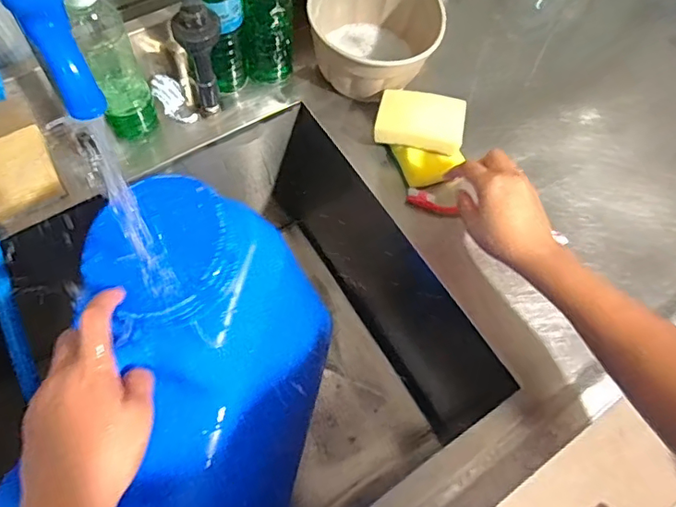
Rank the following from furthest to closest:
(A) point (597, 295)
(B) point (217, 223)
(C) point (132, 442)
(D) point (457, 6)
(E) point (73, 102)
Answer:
(D) point (457, 6), (A) point (597, 295), (B) point (217, 223), (C) point (132, 442), (E) point (73, 102)

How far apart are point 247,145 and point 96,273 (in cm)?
34.2

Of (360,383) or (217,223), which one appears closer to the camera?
(217,223)

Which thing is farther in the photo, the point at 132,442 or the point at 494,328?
the point at 494,328

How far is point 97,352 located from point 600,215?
58.4cm

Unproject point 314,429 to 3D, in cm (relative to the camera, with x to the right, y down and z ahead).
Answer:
(-4.0, 26.7, 87.1)

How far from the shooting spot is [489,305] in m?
0.602

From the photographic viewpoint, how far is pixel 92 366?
35.5 centimetres

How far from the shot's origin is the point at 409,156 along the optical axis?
0.627 m

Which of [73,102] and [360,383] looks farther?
[360,383]

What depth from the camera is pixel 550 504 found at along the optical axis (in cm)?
138.2

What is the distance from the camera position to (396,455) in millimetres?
884

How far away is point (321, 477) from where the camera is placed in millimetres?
844

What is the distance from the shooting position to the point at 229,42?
60.6 centimetres

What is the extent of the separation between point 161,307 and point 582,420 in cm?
41.6

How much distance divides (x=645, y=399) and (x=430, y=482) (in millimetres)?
201

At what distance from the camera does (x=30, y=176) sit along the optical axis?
58.6cm

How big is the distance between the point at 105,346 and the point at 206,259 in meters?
0.089

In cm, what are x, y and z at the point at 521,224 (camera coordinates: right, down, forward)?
(16.9, -3.0, 50.1)

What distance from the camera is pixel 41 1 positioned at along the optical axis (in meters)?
0.225

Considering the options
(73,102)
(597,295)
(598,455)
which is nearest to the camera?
(73,102)

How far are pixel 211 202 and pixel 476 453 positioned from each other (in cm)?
34.5

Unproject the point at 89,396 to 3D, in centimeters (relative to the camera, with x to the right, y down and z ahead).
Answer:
(-16.0, 8.8, 34.5)
